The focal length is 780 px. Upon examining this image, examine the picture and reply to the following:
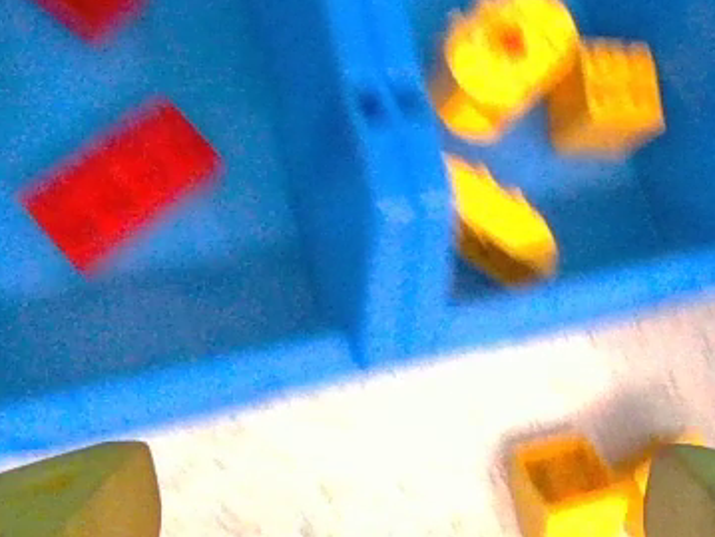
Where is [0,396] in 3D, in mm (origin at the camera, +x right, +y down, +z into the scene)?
(-122, 43, 274)

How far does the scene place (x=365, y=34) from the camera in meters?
0.197

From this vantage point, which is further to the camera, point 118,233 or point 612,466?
point 612,466

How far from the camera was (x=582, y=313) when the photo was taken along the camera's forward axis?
0.247 metres

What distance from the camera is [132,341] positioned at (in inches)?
11.24

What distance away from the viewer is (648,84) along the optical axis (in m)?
0.305

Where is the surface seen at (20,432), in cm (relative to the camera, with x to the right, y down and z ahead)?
(-8.4, 4.1, 20.0)

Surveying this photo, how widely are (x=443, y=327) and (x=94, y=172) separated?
0.136 metres

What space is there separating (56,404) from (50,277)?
0.096 m

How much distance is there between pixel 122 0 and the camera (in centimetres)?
29.2

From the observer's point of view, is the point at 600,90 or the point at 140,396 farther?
the point at 600,90

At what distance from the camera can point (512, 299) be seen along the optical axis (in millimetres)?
235

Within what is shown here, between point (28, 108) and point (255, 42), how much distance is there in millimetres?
92

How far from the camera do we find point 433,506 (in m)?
0.295

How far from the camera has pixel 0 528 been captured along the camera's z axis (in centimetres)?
7.3

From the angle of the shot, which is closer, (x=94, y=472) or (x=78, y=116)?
(x=94, y=472)

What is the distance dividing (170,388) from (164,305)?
0.282 feet
